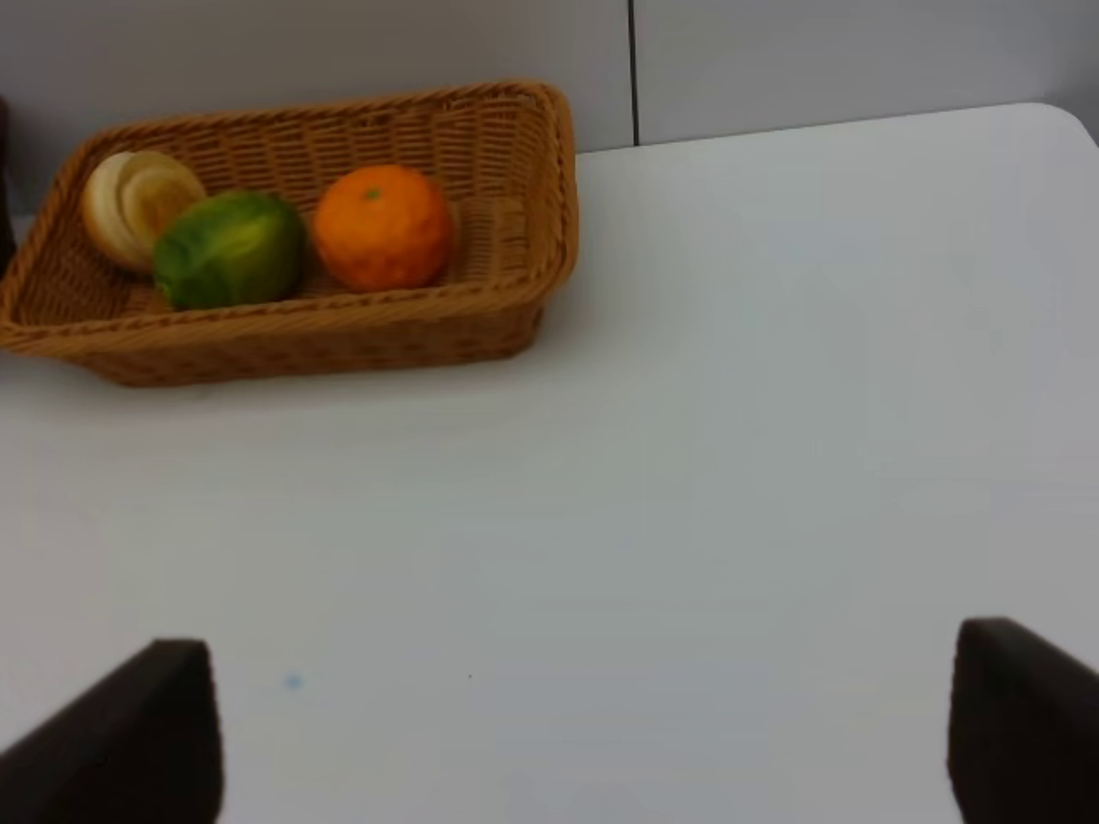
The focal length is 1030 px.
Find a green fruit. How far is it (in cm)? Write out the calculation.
Position in the image: (227, 248)
Edge pixels: (152, 258), (304, 240)
Apparent size = √((304 - 152)² + (258 - 240)²) = 153 px
True size ≈ 7.6 cm
Distance from the camera = focal length × true size / apparent size = 1030 × 7.6 / 153 = 51.2 cm
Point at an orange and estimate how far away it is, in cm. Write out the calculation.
Position in the image: (383, 224)
Edge pixels: (313, 228), (455, 228)
Apparent size = 455 - 313 = 142 px
True size ≈ 7.5 cm
Distance from the camera = focal length × true size / apparent size = 1030 × 7.5 / 142 = 54.4 cm
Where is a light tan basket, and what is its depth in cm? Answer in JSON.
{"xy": [277, 328], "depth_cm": 47.7}
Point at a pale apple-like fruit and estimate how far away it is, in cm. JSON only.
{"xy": [138, 203], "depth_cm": 54.7}
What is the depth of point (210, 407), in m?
0.540
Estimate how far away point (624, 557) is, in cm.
44.7
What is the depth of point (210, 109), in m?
0.623
